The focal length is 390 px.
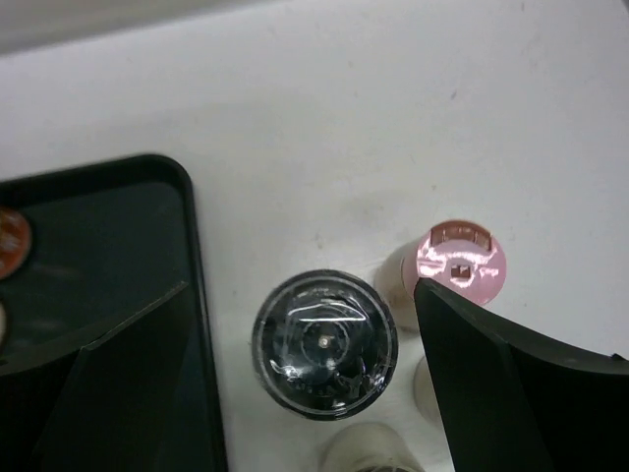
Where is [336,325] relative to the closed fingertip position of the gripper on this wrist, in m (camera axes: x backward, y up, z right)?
(-0.015, -0.017, 0.014)

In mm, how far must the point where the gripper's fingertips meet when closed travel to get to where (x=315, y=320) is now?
23

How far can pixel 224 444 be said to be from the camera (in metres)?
0.266

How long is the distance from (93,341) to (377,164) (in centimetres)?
27.5

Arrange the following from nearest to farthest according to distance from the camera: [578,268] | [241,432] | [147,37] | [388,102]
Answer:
[241,432]
[578,268]
[388,102]
[147,37]

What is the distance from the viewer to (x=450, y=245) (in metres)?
0.197

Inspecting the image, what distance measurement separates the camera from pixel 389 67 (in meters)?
0.352

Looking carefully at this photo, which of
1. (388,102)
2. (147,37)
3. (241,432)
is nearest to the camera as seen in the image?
(241,432)

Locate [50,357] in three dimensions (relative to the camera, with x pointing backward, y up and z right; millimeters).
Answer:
(-78, -24, -54)

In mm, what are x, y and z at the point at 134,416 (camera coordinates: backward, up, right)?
(-100, -46, -48)

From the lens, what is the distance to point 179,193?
32.1cm

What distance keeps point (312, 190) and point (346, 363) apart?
0.187m

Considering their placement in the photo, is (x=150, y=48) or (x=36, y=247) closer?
(x=36, y=247)

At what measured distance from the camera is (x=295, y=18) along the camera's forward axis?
1.208 feet

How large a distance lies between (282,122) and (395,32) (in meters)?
0.141

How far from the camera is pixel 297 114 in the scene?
341mm

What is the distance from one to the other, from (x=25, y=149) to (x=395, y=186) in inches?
12.83

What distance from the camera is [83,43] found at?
1.201ft

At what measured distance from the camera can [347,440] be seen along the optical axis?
251mm

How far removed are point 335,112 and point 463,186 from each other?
0.127 metres

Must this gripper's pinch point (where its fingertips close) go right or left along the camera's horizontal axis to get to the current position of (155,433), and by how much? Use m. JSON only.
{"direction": "left", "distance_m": 0.042}

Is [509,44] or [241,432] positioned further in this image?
[509,44]

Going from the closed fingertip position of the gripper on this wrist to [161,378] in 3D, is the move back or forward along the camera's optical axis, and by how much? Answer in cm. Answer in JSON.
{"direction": "back", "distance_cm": 3.2}

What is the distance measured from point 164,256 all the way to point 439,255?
0.217m

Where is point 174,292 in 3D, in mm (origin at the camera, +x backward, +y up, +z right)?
(-130, -18, -48)

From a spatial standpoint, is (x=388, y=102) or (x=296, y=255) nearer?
(x=296, y=255)

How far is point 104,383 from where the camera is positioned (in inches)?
3.42
